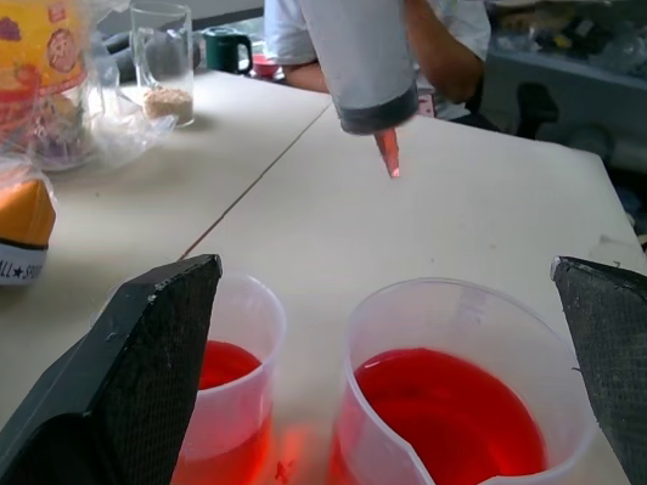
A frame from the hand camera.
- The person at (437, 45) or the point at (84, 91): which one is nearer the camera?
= point at (84, 91)
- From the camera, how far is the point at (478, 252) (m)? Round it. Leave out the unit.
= 0.42
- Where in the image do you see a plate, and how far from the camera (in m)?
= not in frame
